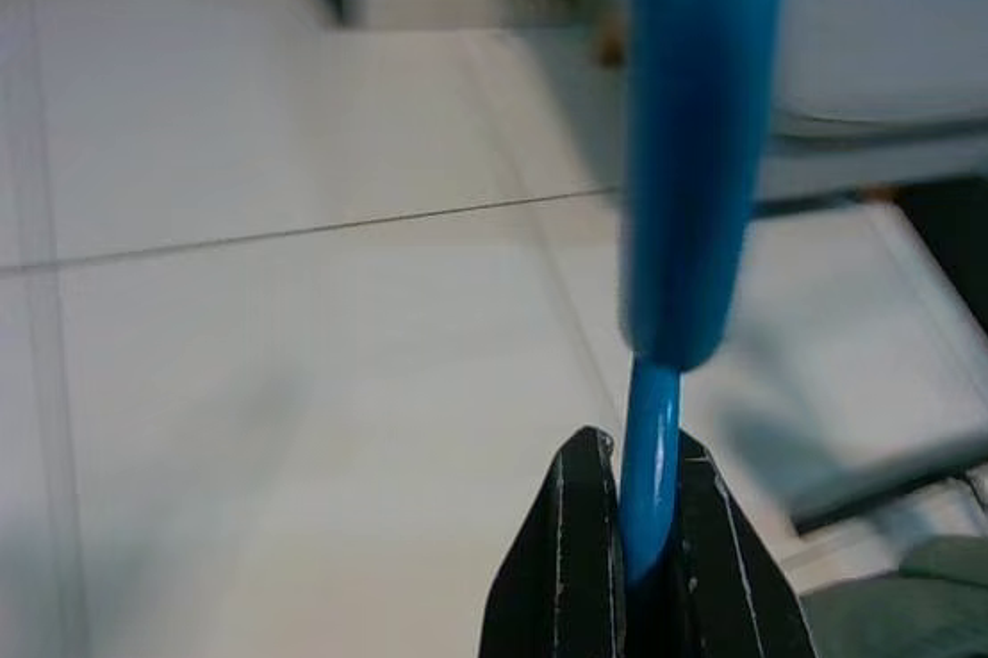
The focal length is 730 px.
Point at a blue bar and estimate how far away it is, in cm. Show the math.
Pixel: (655, 386)
Endpoints: (641, 579), (656, 364)
Size in the image = sqrt((656 - 641)^2 + (579 - 364)^2) = 216 px
Real size: about 2.3 cm
Depth = focal length * real size / size in the image = 730 * 2.3 / 216 = 7.8 cm
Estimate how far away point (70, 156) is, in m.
0.842
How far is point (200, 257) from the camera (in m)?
0.825
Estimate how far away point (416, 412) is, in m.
0.799
